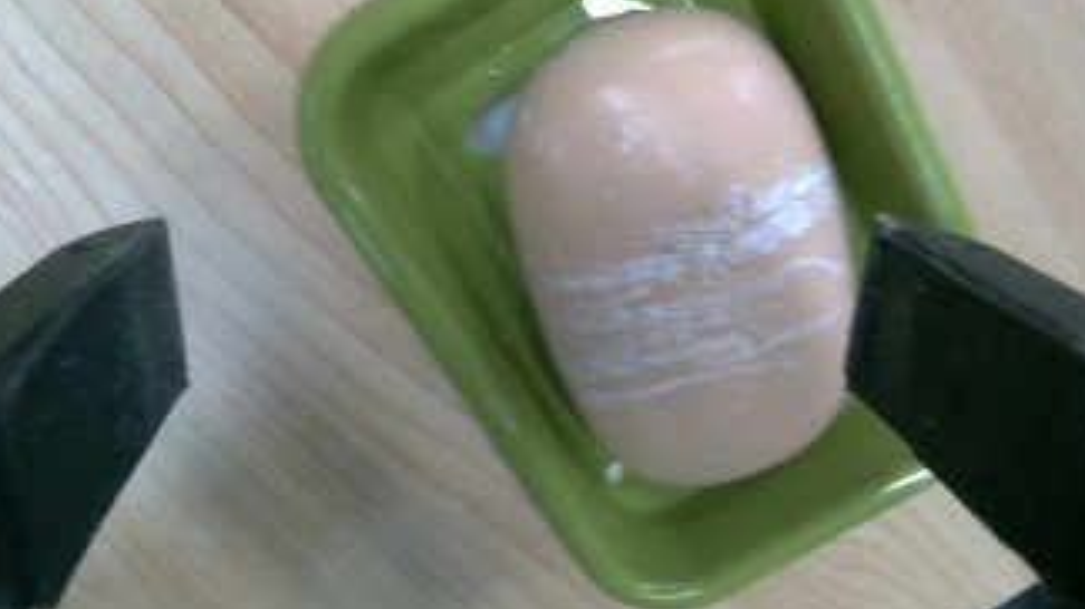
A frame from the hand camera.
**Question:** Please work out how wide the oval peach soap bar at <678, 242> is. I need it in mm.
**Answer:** 54 mm

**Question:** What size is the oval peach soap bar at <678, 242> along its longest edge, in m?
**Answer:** 0.083 m

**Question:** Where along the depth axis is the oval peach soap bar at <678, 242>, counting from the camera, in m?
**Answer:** 0.118 m

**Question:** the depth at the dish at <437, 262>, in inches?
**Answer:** 5.0 in

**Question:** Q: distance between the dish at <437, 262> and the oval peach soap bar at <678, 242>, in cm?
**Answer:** 4.1 cm

